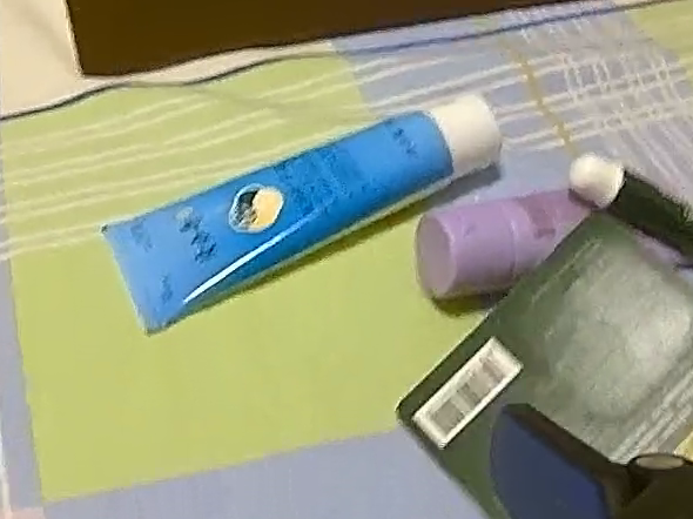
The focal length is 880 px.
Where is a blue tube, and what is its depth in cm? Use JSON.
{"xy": [194, 250], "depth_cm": 28.6}
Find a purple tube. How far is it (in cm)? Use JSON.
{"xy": [475, 244], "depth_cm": 25.8}
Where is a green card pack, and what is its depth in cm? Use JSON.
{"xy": [605, 341], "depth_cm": 23.1}
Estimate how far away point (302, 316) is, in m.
0.275
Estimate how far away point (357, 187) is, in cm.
28.8
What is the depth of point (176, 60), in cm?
35.9
